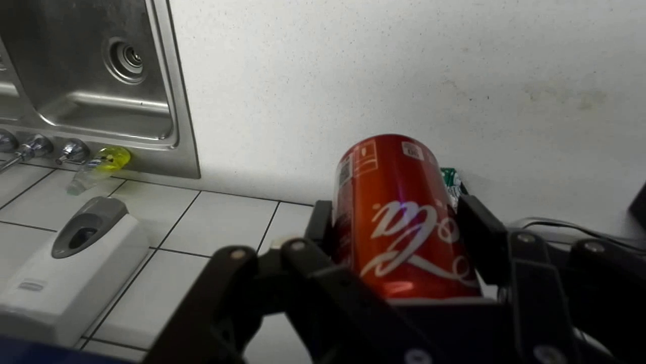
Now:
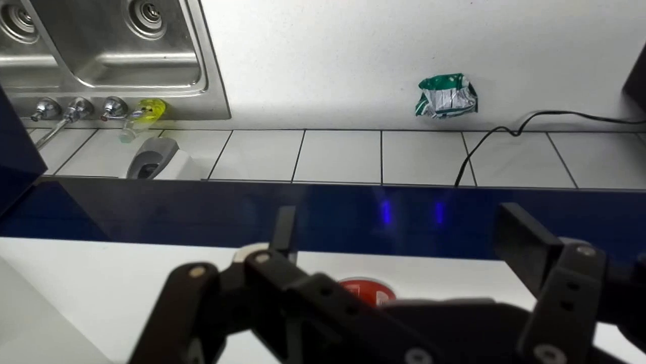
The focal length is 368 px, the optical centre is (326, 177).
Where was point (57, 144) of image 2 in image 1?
[7, 179]
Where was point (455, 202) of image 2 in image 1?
out of view
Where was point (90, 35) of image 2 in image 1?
[64, 71]
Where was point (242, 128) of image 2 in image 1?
[212, 190]
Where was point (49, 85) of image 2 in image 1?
[8, 117]
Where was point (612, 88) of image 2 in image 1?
[617, 205]
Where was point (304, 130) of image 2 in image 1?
[278, 202]
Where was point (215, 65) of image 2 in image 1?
[189, 123]
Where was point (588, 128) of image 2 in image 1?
hidden
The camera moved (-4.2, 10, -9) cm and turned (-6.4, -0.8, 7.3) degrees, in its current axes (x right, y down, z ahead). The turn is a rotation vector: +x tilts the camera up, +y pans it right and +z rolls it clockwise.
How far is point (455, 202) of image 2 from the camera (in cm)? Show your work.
Match in image 1: out of view, so can't triangulate
Depth by eye ≈ 29.4 cm
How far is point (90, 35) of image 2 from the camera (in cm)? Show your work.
Match in image 1: (64, 71)
Lens distortion: small
Corrected for the turn = (64, 71) rotated by (6.4, 0.8, -7.3) degrees = (49, 62)
Parallax in x = 49 - 90 = -41 px
Pixels from centre = 49 - 326 = -277 px
Depth = (focal length × move right - pixels from centre × move ahead) / parallax = (368 × (-4.2) - (-277) × (-9)) / (-41) = (-1545.6 - 2493) / (-41) = -4038.6 / (-41) = 98.5 cm
